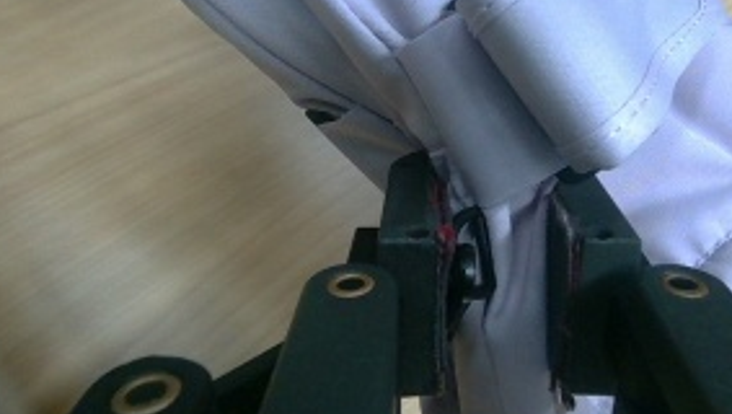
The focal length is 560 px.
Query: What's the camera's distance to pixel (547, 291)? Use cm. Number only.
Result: 9
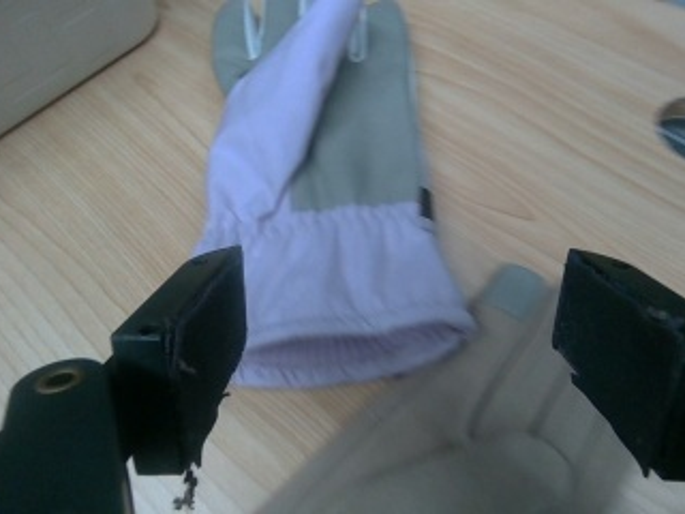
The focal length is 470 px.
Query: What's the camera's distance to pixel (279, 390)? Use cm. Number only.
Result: 19
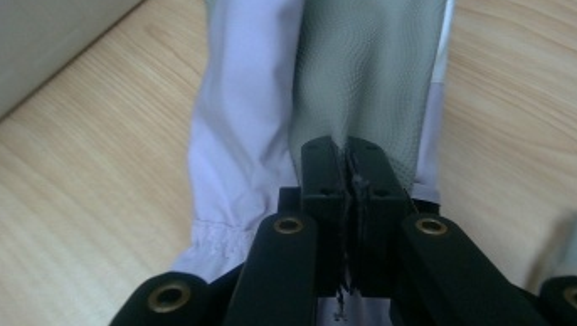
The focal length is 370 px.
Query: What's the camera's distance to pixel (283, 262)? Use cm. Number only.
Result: 6
